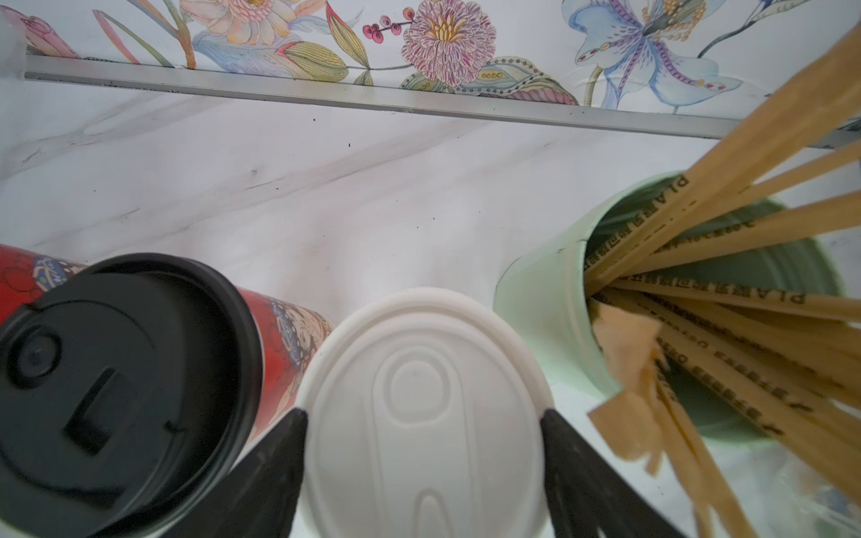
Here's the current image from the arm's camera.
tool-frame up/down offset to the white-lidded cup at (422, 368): 1.8 centimetres up.
